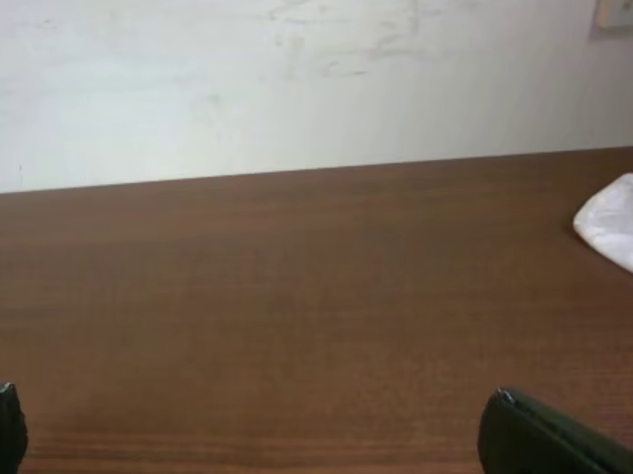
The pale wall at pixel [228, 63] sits 55.4 centimeters from the camera.
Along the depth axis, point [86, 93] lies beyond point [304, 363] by 21.7 centimeters.
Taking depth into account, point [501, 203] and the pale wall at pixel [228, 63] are 33.1 centimeters apart.
